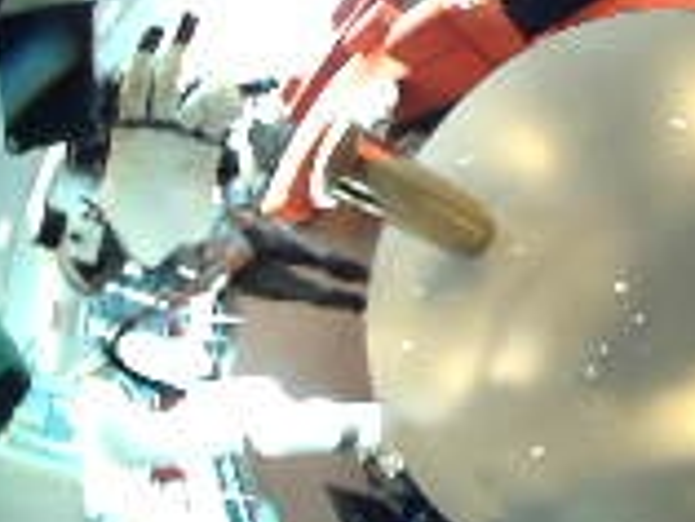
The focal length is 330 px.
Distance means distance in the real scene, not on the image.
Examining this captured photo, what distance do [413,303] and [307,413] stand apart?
0.942ft

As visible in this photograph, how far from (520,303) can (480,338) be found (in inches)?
3.41

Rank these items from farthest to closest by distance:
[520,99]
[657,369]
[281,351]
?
[281,351] → [520,99] → [657,369]

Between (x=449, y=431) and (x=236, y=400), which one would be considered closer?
(x=449, y=431)

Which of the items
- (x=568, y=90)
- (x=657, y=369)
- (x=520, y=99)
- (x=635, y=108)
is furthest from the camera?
(x=520, y=99)

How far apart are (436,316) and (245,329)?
419.9cm

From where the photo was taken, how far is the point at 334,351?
7.655 ft

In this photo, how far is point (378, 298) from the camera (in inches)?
29.43

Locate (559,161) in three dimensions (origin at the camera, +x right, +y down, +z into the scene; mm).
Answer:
(322, -155, 426)

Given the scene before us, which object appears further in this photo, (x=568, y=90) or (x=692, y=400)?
(x=568, y=90)

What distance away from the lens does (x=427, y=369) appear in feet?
1.838

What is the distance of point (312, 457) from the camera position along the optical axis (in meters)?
2.310

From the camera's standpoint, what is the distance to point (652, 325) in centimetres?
26.4

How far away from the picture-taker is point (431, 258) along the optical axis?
2.065ft

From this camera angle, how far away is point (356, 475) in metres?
1.852

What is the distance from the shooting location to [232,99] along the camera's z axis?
25.5 centimetres

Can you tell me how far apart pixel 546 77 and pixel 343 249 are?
7.532ft

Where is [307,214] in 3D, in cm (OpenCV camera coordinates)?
(-37.5, -42.2, 310.0)

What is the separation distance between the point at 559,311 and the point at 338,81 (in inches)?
118.23

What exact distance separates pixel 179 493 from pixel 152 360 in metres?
1.735

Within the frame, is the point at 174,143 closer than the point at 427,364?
Yes

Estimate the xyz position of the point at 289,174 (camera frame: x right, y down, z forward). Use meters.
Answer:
(-0.550, -0.782, 3.063)

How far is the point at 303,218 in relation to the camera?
313.7cm
